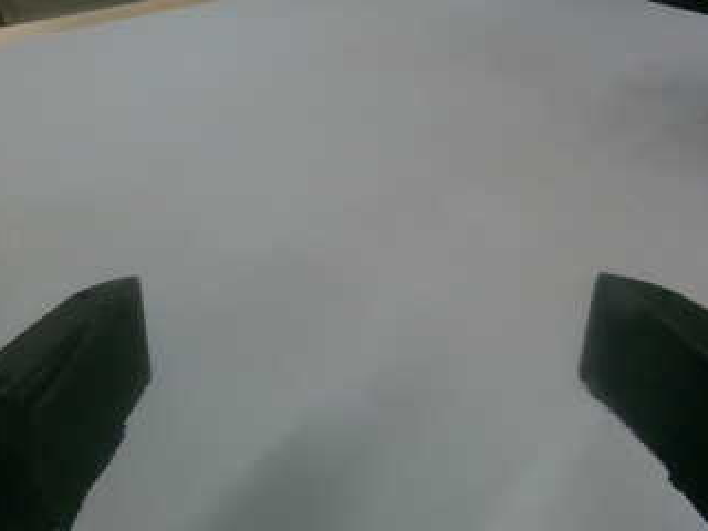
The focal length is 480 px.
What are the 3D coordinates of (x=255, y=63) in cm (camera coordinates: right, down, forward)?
(-6.9, -14.1, 32.9)

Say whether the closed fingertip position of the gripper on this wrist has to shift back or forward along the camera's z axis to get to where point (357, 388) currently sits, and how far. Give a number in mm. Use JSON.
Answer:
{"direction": "forward", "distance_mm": 46}

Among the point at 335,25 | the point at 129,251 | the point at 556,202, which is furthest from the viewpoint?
the point at 335,25

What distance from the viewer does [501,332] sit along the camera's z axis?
18.3 cm

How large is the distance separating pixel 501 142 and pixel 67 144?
23.8 centimetres

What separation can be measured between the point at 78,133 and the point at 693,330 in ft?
0.911

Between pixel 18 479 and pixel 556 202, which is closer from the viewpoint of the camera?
pixel 18 479

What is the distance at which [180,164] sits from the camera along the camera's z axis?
239 mm

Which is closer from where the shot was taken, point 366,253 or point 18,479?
point 18,479

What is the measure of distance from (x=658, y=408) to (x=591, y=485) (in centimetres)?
8.2

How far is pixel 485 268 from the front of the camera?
0.206 meters

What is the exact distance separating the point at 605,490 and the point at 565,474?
1.1 centimetres

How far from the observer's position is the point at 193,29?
1.191 feet

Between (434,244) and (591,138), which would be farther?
(591,138)

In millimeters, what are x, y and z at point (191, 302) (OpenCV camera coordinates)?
(-62, 14, 178)

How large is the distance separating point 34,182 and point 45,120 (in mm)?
60

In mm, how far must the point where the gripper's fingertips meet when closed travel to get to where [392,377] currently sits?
60

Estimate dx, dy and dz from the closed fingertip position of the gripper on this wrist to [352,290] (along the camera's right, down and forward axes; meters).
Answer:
(-0.002, 0.003, 0.076)

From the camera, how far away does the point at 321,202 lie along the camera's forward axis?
227 mm

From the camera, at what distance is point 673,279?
0.213 metres

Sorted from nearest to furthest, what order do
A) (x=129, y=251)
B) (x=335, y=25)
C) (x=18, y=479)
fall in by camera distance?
(x=18, y=479), (x=129, y=251), (x=335, y=25)

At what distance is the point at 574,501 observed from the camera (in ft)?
0.465

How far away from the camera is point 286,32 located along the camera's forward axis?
1.227 ft

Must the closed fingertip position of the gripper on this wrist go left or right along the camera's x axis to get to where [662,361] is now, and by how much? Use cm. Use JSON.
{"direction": "right", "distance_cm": 4.7}

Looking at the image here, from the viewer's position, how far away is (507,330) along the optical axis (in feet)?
0.604

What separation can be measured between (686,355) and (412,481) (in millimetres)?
89

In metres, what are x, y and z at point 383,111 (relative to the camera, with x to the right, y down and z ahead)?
(0.017, -0.093, 0.294)
